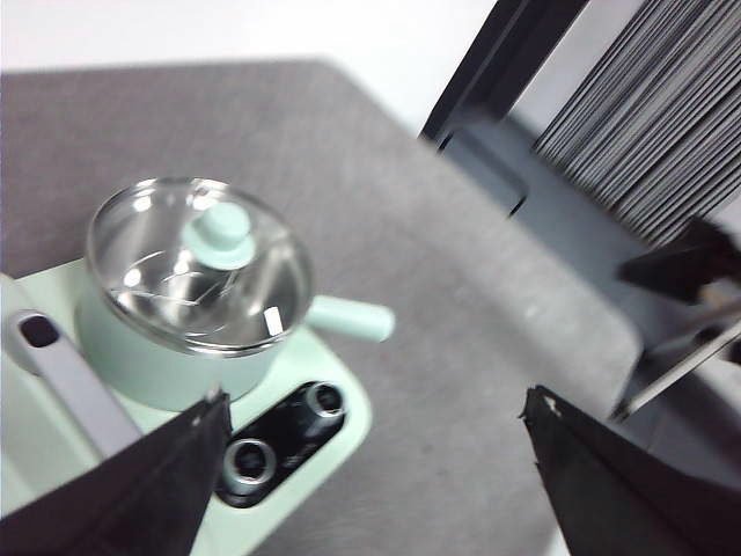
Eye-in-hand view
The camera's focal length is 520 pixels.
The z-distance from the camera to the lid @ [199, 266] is 14.2 in.
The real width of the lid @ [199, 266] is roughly 6.0 in.
